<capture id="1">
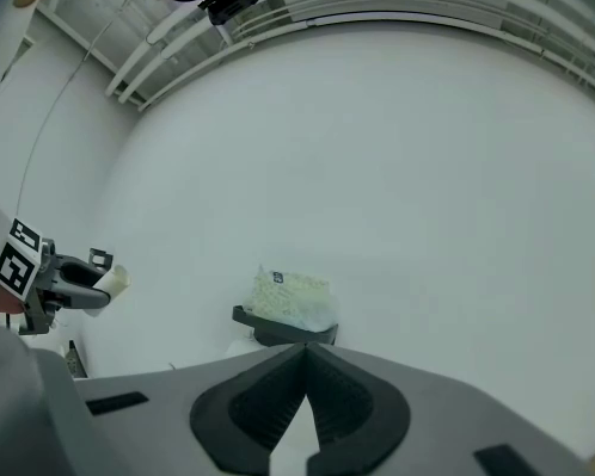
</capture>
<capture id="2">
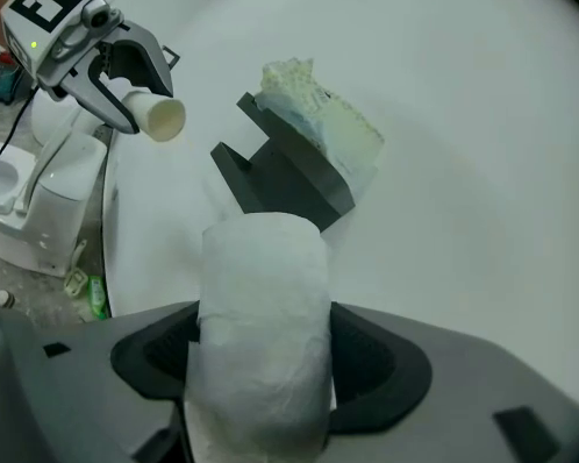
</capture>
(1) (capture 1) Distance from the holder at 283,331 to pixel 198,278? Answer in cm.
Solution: about 31.9 cm
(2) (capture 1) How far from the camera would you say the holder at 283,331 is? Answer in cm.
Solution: about 24.5 cm
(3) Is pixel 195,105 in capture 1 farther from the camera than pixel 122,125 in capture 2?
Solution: yes
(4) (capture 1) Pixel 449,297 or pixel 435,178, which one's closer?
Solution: pixel 449,297
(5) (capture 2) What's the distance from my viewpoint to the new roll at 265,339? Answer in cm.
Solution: about 5.2 cm
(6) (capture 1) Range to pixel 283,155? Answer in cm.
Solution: about 46.9 cm
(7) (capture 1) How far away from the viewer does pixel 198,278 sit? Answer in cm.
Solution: about 44.7 cm
